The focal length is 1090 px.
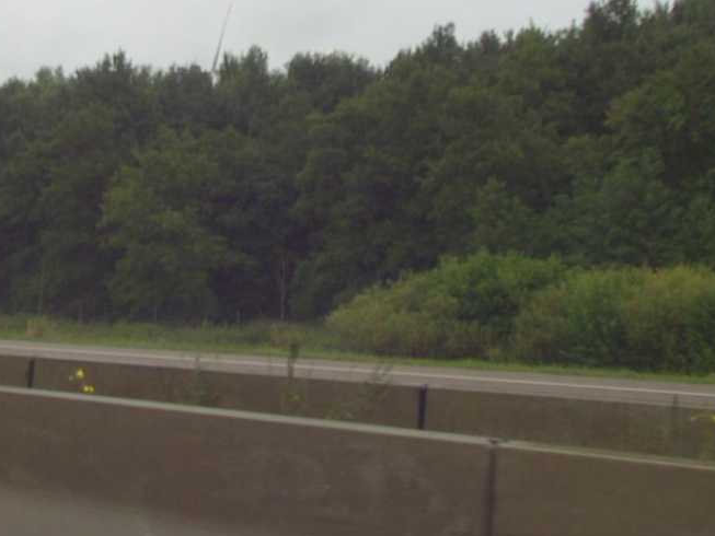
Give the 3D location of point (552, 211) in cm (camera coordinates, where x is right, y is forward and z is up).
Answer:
(886, 5302, 256)

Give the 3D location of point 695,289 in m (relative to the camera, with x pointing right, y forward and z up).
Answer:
(7.67, 26.87, -0.47)

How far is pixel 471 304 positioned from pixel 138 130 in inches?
1717

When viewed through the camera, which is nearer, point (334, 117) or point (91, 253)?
point (334, 117)

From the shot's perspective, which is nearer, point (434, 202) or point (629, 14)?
point (434, 202)

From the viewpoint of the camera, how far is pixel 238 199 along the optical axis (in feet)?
203

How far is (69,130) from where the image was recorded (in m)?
61.6

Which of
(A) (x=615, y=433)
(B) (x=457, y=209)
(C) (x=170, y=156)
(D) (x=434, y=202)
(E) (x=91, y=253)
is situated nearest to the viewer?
(A) (x=615, y=433)

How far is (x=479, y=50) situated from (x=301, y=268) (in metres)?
17.3

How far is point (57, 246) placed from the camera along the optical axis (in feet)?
199

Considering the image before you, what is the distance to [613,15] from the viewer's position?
60.4 meters

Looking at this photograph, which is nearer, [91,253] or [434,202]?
[434,202]

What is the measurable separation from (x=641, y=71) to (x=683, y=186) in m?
14.9

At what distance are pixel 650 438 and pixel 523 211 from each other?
39117 mm

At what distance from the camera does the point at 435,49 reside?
6446 centimetres

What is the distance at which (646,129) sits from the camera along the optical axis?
45402mm

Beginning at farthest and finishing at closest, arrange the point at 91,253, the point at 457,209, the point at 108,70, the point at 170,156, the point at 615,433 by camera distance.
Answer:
the point at 108,70
the point at 91,253
the point at 170,156
the point at 457,209
the point at 615,433

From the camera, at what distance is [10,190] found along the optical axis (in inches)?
2724

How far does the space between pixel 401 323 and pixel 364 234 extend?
86.4 ft

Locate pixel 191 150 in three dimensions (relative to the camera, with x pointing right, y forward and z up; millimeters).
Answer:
(-9177, 59034, 6289)

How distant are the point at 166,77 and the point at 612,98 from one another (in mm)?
30194

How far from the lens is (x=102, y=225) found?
61410 mm

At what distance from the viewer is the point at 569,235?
45.4 m
